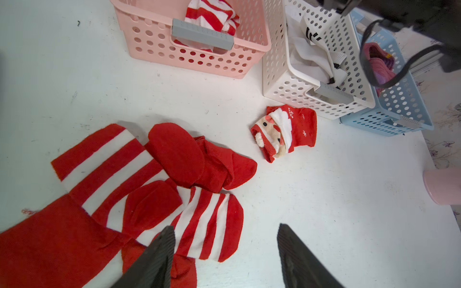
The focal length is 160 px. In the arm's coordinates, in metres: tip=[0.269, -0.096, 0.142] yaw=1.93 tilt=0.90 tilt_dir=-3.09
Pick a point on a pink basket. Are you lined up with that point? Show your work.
Pink basket: at (144, 25)
Going straight down, the gripper lands at: (193, 221)
Error right in the image ≈ -0.083 m
Error up in the image ≈ 0.205 m
Image right, in the arm's axes = (cos(yaw), sin(yaw)) = (cos(1.93), sin(1.93)) = (-0.352, 0.936)
Image up, in the arm's axes = (-sin(yaw), cos(yaw)) = (-0.936, -0.352)
Move = error right * image right + error up * image up = -0.083 * (-0.352, 0.936) + 0.205 * (-0.936, -0.352) = (-0.163, -0.150) m
Goal = tip + move = (0.269, -0.096) + (-0.163, -0.150) = (0.106, -0.246) m
Distance to move = sqrt((-0.163)^2 + (-0.150)^2) = 0.222 m
Lined up (within 0.02 m)? 0.222 >= 0.02, so no
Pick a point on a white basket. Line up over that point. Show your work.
White basket: at (287, 84)
Going straight down, the gripper lands at: (193, 221)
Error right in the image ≈ 0.140 m
Error up in the image ≈ 0.202 m
Image right, in the arm's axes = (cos(yaw), sin(yaw)) = (cos(1.93), sin(1.93)) = (-0.352, 0.936)
Image up, in the arm's axes = (-sin(yaw), cos(yaw)) = (-0.936, -0.352)
Move = error right * image right + error up * image up = 0.140 * (-0.352, 0.936) + 0.202 * (-0.936, -0.352) = (-0.238, 0.060) m
Goal = tip + move = (0.269, -0.096) + (-0.238, 0.060) = (0.031, -0.036) m
Distance to move = sqrt((-0.238)^2 + 0.060^2) = 0.245 m
Already lined up (within 0.02 m)? 0.245 >= 0.02, so no
